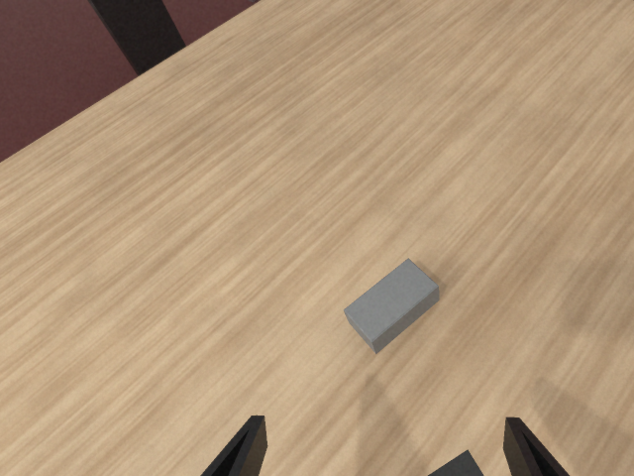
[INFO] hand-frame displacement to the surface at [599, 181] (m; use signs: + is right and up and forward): [0.150, 0.056, 0.181]
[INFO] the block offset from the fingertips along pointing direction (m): 0.104
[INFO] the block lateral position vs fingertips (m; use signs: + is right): 0.005
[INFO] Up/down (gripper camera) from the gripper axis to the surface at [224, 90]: up
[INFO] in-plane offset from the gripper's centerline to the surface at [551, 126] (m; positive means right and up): [0.130, 0.091]
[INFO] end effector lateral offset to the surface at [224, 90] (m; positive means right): -0.158
